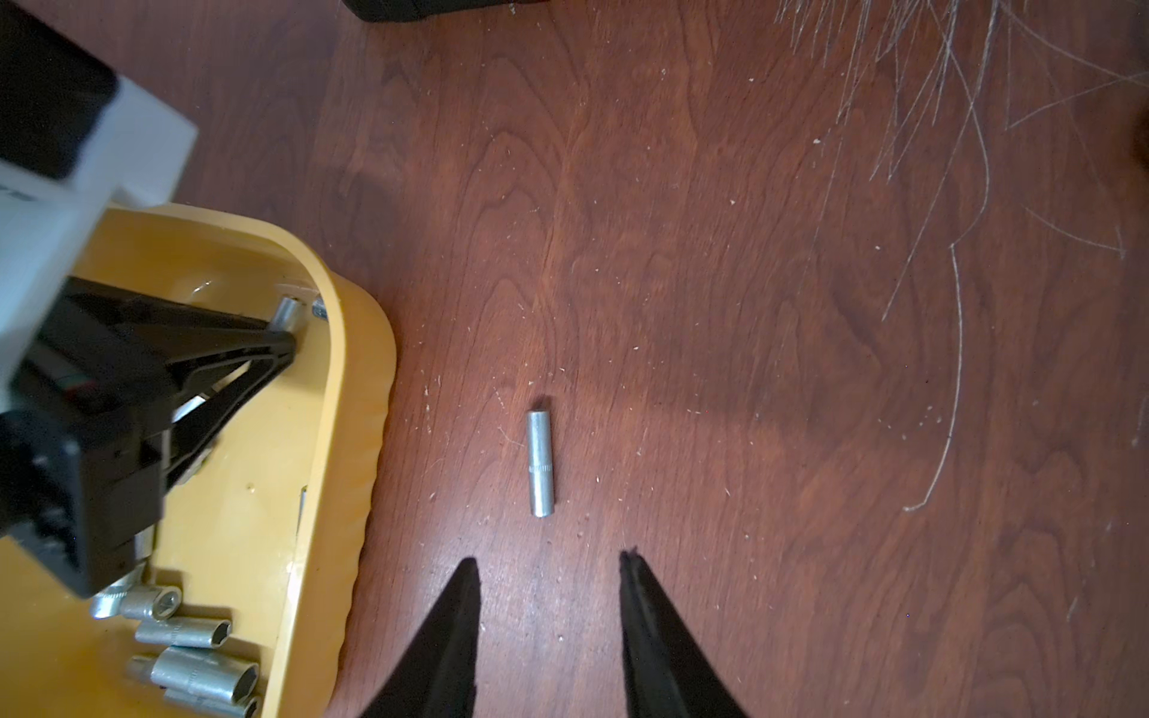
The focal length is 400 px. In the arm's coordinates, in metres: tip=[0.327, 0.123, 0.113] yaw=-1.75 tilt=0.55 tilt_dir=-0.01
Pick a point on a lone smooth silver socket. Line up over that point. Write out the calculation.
Lone smooth silver socket: pixel (540, 464)
Where the gripper would land: (583, 484)
Error right in the image ~ -0.019 m
Error up in the image ~ 0.011 m
Image right, in the arm's axes = (cos(yaw), sin(yaw)) = (cos(-1.75), sin(-1.75)) = (-0.178, -0.984)
Image up, in the arm's axes = (-sin(yaw), cos(yaw)) = (0.984, -0.178)
Move = error right * image right + error up * image up = -0.019 * (-0.178, -0.984) + 0.011 * (0.984, -0.178) = (0.014, 0.017) m
Goal = tip + move = (0.327, 0.123) + (0.014, 0.017) = (0.341, 0.140) m
Length of the move = sqrt(0.014**2 + 0.017**2) = 0.022 m
Already lined up (within 0.02 m)? 0.022 >= 0.02, so no
